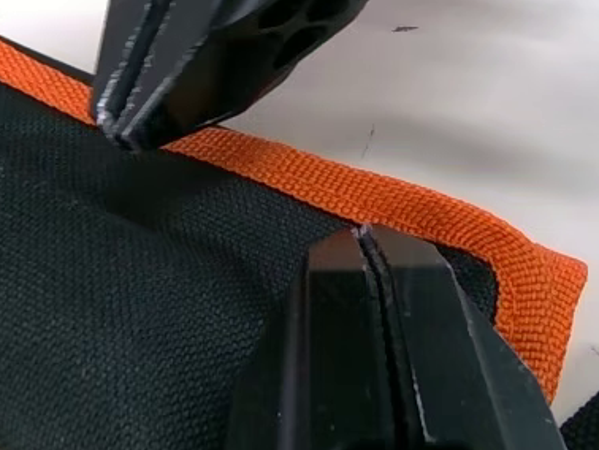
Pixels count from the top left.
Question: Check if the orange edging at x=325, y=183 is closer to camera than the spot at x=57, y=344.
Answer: No.

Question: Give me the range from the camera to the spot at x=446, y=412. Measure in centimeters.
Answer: 5.9 cm.

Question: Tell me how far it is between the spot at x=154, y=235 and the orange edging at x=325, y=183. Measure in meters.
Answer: 0.032 m.

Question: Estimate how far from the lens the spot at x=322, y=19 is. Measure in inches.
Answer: 3.8 in.

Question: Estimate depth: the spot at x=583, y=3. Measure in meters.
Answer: 0.174 m.

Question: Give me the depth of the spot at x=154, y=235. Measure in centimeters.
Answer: 10.0 cm.

